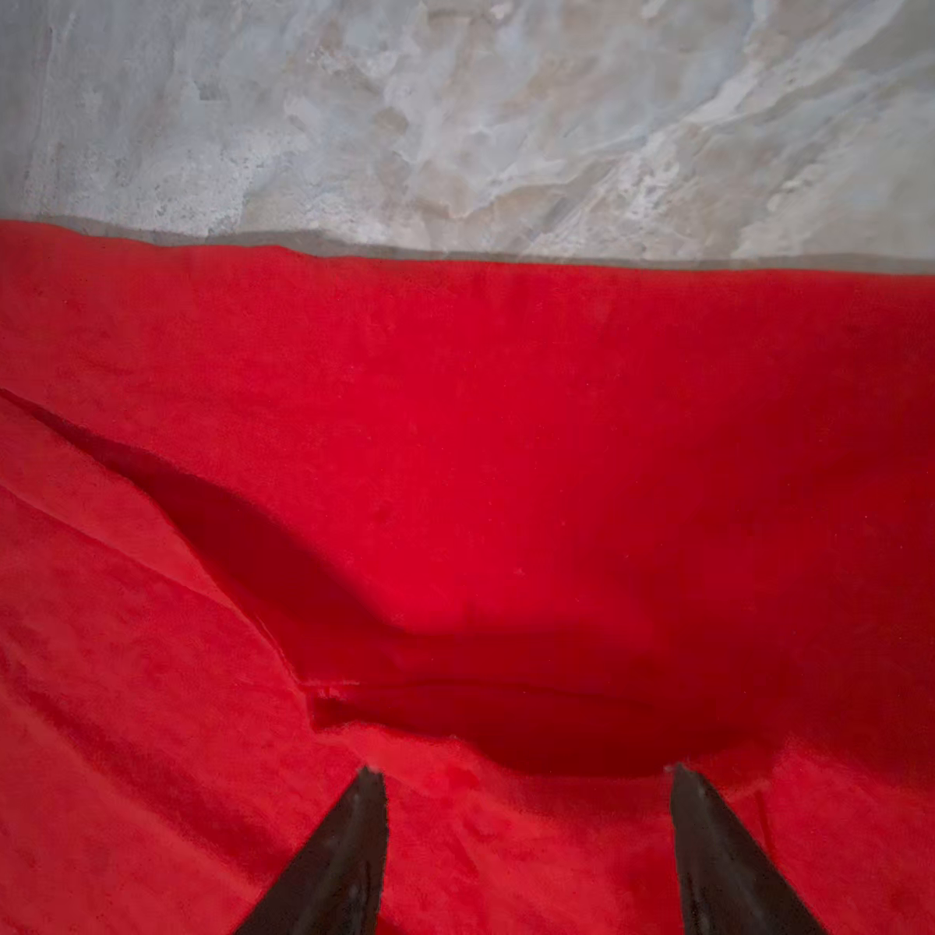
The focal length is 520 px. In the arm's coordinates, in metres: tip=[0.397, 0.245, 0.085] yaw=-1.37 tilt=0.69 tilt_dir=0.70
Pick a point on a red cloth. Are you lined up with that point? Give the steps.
Red cloth: at (520, 534)
Spot straight below the gripper: (602, 709)
Gap right in the image ≈ -0.026 m
Gap up in the image ≈ 0.048 m
Image right, in the arm's axes = (cos(yaw), sin(yaw)) = (cos(-1.37), sin(-1.37)) = (0.199, -0.980)
Image up, in the arm's axes = (-sin(yaw), cos(yaw)) = (0.980, 0.199)
Move = gap right * image right + gap up * image up = -0.026 * (0.199, -0.980) + 0.048 * (0.980, 0.199) = (0.042, 0.035) m
New position = tip + move = (0.397, 0.245) + (0.042, 0.035) = (0.439, 0.280) m
Distance to move = sqrt(0.042^2 + 0.035^2) = 0.055 m
Lined up (within 0.02 m)? 0.055 >= 0.02, so no
